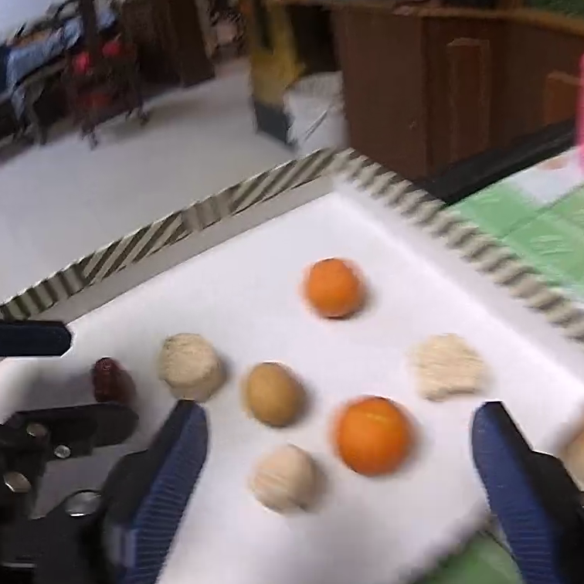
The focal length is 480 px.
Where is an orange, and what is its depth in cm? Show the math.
Location: (373, 433)
Endpoints: (335, 423), (410, 449)
Size in the image = sqrt((410 - 335)^2 + (449 - 423)^2) = 79 px
Physical size: about 3.1 cm
Distance = focal length * physical size / size in the image = 480 * 3.1 / 79 = 18.8 cm
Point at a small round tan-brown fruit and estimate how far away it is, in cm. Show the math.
Location: (270, 388)
Endpoints: (245, 380), (301, 408)
Size in the image = sqrt((301 - 245)^2 + (408 - 380)^2) = 63 px
Physical size: about 2.7 cm
Distance = focal length * physical size / size in the image = 480 * 2.7 / 63 = 20.6 cm
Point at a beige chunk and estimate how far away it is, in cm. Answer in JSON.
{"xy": [189, 364], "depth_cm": 20.8}
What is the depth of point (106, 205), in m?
2.030
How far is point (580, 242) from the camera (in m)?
0.291
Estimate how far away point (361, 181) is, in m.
0.295
